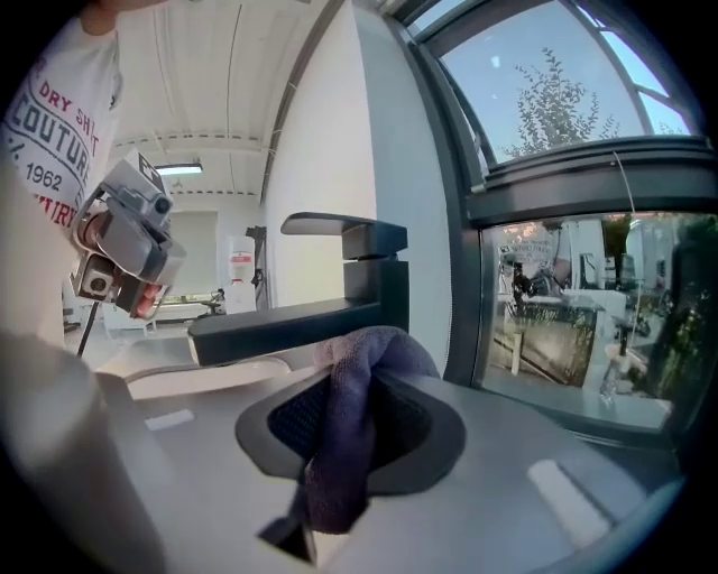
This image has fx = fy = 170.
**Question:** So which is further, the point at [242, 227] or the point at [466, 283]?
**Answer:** The point at [242, 227].

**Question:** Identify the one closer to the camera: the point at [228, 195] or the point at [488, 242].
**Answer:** The point at [488, 242].

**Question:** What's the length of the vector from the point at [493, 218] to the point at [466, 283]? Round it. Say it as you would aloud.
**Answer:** Eighteen centimetres.

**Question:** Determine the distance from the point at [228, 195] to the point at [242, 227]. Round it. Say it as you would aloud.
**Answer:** Ninety centimetres.

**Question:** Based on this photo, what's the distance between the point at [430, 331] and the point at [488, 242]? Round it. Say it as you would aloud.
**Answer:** Thirty-four centimetres.

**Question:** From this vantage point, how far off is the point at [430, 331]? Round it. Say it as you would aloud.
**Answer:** Thirty-four centimetres.

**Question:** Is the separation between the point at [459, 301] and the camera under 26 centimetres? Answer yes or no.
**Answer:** No.

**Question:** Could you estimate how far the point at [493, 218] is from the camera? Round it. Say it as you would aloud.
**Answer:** Thirty-three centimetres.

